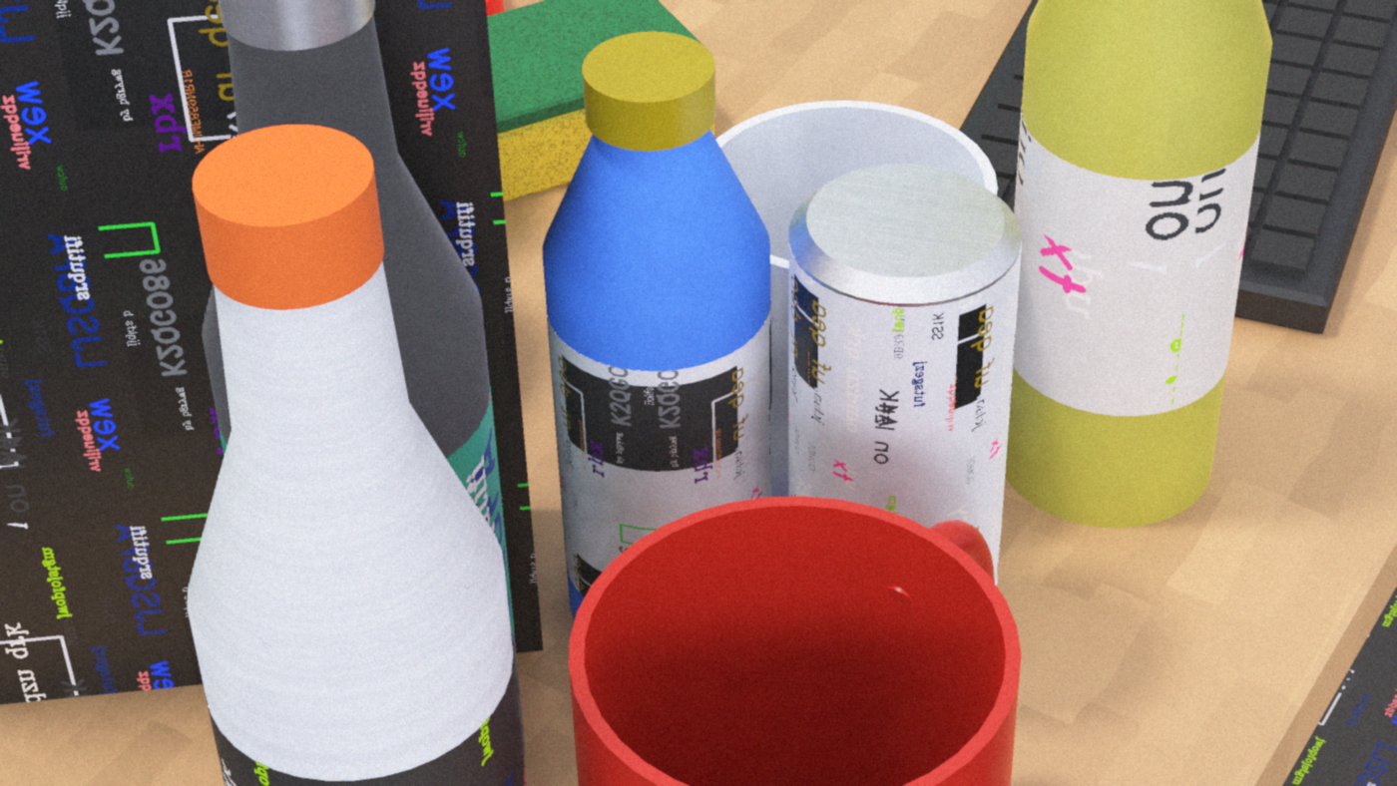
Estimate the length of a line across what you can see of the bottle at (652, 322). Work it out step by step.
Physical size ≈ 5.3 cm
Opposite edges: (548, 330), (770, 314)
Apparent size = sqrt((770 - 548)^2 + (330 - 314)^2) = 223 px
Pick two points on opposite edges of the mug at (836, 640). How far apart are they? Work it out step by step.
Physical size ≈ 8.9 cm
Opposite edges: (570, 640), (1018, 640)
Apparent size = 1018 - 570 = 448 px
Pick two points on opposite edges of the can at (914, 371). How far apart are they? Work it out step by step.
Physical size ≈ 5.2 cm
Opposite edges: (788, 362), (1011, 378)
Apparent size = sqrt((1011 - 788)^2 + (378 - 362)^2) = 224 px
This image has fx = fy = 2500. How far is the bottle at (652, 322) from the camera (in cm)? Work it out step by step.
Distance from the camera = focal length * physical size / apparent size = 2500 * 5.3 / 223 = 59.4 cm
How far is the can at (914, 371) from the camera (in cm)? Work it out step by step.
Distance from the camera = focal length * physical size / apparent size = 2500 * 5.2 / 224 = 58.0 cm
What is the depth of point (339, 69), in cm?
48.4
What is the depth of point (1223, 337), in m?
0.658
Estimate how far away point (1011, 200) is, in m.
0.775
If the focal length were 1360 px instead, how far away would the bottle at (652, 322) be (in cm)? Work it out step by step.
Distance from the camera = focal length * physical size / apparent size = 1360 * 5.3 / 223 = 32.3 cm
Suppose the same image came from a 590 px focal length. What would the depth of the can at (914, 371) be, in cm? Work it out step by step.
Distance from the camera = focal length * physical size / apparent size = 590 * 5.2 / 224 = 13.7 cm
